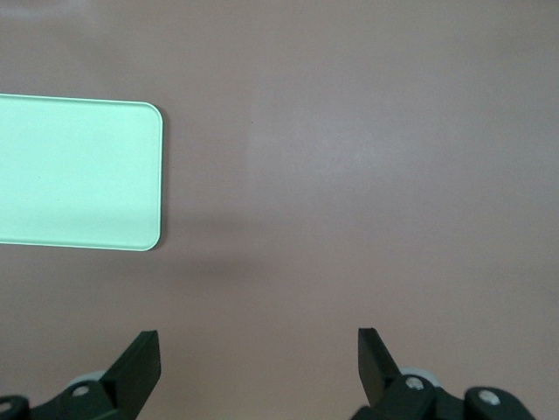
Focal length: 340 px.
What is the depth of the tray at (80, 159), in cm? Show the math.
True size: about 26.7 cm
Edge pixels: (75, 246), (83, 99)
Size in pixels = sqrt((83 - 75)^2 + (246 - 99)^2) = 147 px
Distance from the camera = focal length * true size / size in pixels = 340 * 26.7 / 147 = 61.8 cm
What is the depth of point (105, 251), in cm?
62.6
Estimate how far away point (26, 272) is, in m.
0.629
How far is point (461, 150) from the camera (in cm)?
60.8
